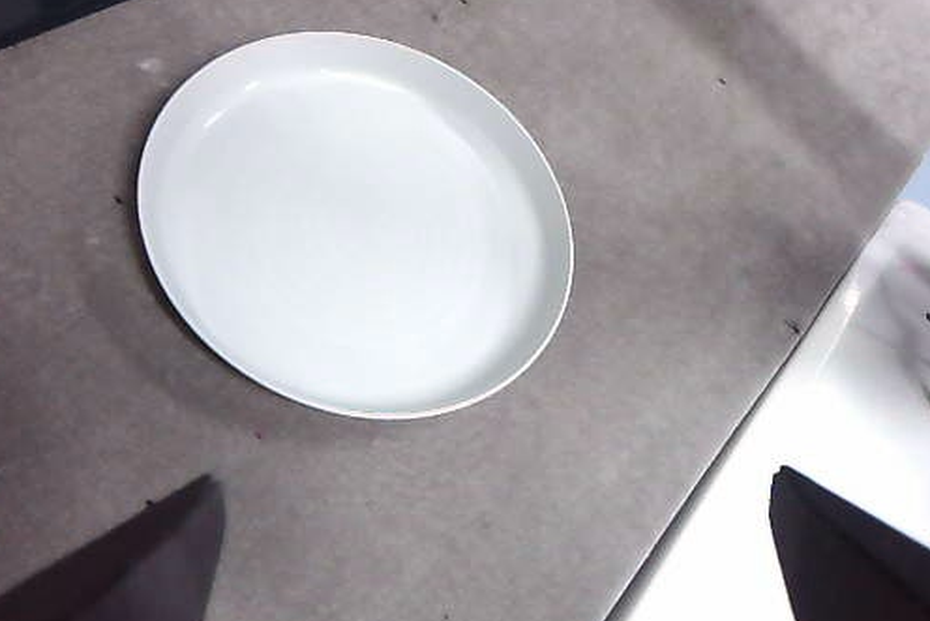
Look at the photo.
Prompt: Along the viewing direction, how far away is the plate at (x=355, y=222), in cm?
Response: 37.4 centimetres

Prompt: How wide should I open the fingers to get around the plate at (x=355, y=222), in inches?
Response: 7.4 inches

